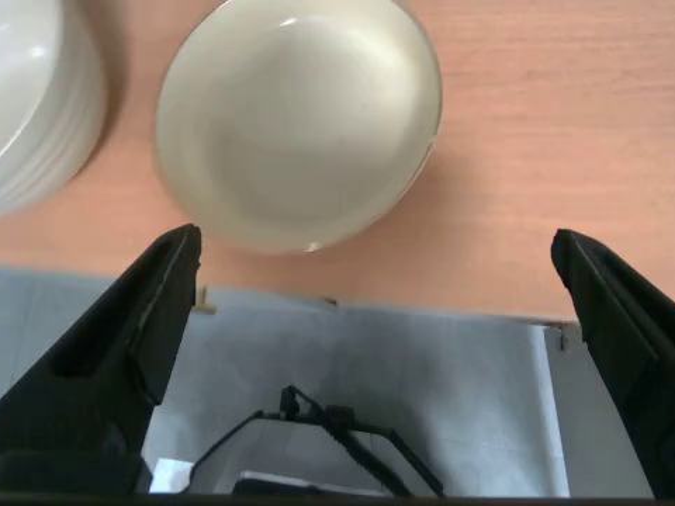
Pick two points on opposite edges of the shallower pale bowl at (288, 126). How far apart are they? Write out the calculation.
True span ≈ 14.6 cm
Edge pixels: (156, 126), (438, 126)
Span in the image = 438 − 156 = 282 px
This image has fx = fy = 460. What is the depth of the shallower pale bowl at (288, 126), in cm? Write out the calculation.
Depth = focal length × true span / span in the image = 460 × 14.6 / 282 = 23.8 cm
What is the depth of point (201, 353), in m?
1.028
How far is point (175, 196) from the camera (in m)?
0.233
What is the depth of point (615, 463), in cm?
54.1
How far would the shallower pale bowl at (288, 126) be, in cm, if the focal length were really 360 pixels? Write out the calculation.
Depth = focal length × true span / span in the image = 360 × 14.6 / 282 = 18.6 cm
